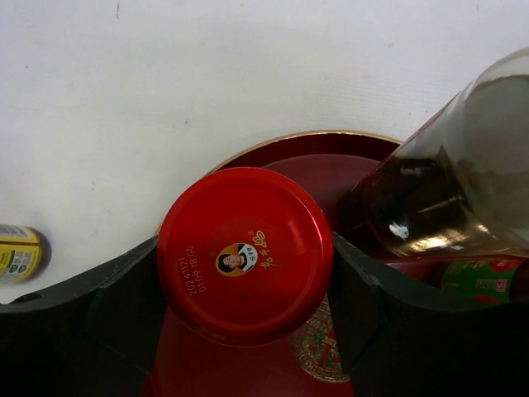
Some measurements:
distance from camera to the red-lidded jar at (245, 243) (inches) = 4.5
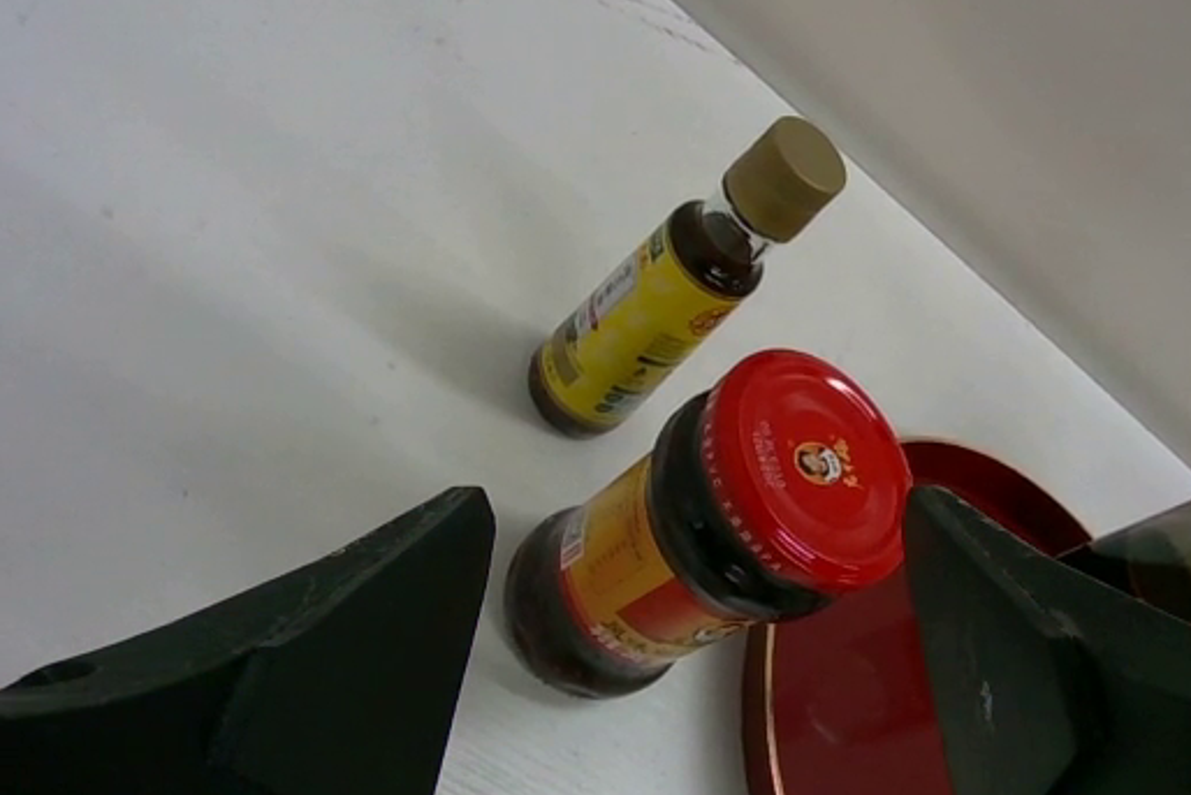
distance from camera to the small yellow-labelled sauce bottle at (696, 267) (inches) = 11.2
